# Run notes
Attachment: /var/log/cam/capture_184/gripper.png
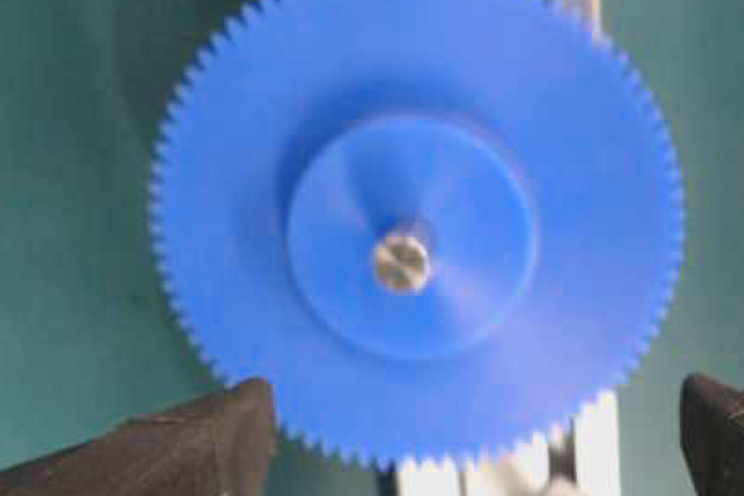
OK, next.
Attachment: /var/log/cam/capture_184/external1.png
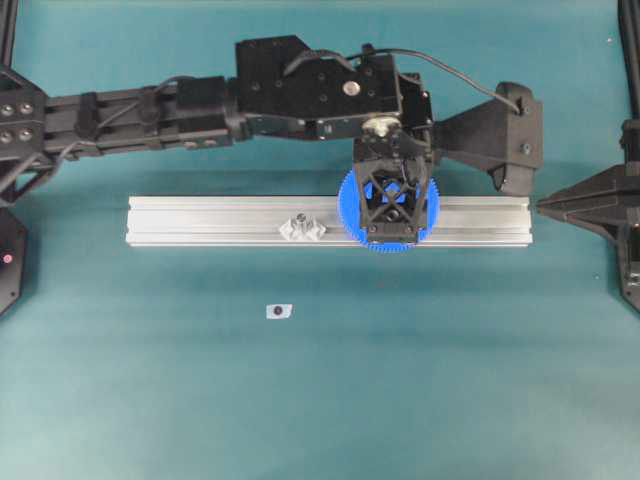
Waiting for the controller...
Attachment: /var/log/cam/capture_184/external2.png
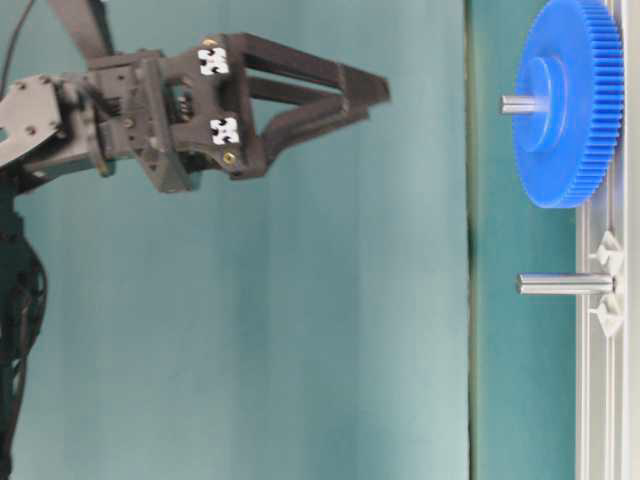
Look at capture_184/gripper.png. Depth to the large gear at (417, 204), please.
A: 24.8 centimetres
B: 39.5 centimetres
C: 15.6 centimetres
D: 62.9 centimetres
A: 24.8 centimetres
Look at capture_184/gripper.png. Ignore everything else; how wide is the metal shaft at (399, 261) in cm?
1.1 centimetres
